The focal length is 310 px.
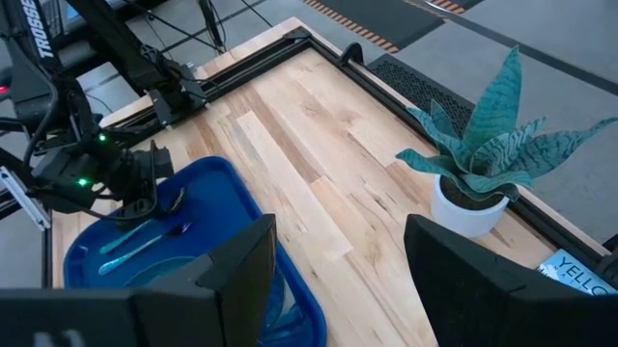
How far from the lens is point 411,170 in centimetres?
55.7

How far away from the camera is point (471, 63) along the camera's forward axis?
6.613 feet

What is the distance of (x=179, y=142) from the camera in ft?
2.427

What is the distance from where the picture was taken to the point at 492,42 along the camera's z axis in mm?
2085

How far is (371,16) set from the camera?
8.511ft

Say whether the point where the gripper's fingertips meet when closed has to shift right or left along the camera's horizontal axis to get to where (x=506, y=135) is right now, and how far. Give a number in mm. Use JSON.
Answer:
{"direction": "right", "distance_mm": 208}

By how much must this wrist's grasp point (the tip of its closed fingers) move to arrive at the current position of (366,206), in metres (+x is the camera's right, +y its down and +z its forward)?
(0.082, 0.031, 0.428)

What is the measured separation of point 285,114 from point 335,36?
2096 mm

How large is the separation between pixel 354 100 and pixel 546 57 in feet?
6.204

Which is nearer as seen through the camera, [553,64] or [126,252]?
[126,252]

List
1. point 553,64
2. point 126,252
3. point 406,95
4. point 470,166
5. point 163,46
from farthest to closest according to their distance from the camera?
point 163,46 → point 553,64 → point 406,95 → point 126,252 → point 470,166

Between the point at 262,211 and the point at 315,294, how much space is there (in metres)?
0.181

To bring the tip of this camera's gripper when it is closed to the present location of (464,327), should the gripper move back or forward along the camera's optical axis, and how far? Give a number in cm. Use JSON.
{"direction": "back", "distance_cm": 3.8}

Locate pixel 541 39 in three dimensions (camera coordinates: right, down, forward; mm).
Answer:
(1476, -897, 2010)

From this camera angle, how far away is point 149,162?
0.536 meters

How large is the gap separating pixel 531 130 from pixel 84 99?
22.32 inches

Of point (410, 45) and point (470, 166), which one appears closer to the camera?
point (470, 166)

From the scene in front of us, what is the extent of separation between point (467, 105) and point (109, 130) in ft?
3.279

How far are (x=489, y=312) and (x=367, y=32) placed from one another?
8.890 ft

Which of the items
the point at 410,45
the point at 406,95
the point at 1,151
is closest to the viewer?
the point at 1,151

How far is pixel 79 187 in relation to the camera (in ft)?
1.377

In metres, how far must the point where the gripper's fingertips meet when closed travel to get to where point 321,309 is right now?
0.372

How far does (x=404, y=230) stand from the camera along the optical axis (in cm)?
49.8

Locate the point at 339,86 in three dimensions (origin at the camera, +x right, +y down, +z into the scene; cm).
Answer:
(6.3, -21.2, 73.0)

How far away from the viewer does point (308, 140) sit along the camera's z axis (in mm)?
654

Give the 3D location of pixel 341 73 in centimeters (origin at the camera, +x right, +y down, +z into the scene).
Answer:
(7.0, -25.1, 75.8)

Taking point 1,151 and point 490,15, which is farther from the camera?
point 490,15
